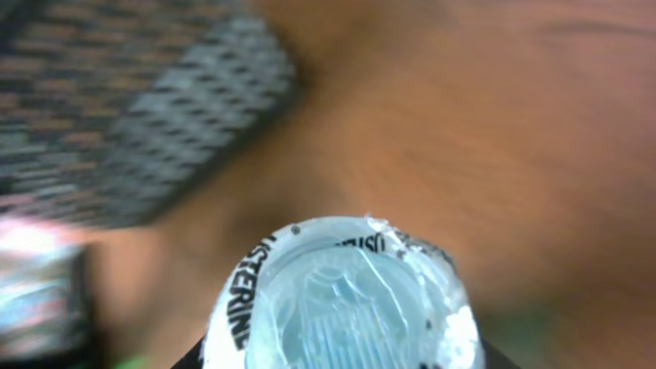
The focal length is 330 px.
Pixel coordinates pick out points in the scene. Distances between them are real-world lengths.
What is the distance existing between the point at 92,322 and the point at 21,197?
0.649 ft

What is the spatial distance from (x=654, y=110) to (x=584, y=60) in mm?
66

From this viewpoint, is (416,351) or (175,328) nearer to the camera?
(416,351)

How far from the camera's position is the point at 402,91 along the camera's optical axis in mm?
354

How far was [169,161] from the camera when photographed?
40.1 centimetres

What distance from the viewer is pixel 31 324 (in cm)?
47.2

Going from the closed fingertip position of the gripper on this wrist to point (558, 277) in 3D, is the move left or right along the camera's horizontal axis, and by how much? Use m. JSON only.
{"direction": "right", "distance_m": 0.164}

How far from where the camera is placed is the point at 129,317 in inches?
16.13

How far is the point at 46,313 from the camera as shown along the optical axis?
48.1 centimetres

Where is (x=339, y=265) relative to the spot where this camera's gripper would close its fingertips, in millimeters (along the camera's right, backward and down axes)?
(4, 19, -16)

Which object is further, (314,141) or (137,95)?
(314,141)

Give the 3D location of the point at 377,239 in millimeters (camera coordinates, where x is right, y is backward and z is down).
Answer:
(13, -79, 13)

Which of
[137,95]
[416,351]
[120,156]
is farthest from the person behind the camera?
[120,156]

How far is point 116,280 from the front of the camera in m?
0.448

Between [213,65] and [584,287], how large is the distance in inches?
14.39

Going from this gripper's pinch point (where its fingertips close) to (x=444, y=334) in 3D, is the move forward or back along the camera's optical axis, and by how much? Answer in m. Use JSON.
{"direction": "back", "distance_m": 0.033}

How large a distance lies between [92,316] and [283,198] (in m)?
0.320

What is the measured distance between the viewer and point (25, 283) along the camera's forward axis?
1.767ft

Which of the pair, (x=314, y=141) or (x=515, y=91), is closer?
(x=515, y=91)

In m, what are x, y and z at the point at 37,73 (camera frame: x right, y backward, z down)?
(-0.232, -0.266, -0.089)

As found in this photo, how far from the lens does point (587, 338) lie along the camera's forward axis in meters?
0.213

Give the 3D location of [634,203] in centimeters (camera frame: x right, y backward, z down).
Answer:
(21.5, -22.8, 1.4)

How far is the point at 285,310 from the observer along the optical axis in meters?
0.069

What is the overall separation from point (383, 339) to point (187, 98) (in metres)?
0.346

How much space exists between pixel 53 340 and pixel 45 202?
0.687ft

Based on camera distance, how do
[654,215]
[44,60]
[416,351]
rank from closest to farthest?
[416,351]
[654,215]
[44,60]

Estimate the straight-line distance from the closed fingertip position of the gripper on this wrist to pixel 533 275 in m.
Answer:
0.211
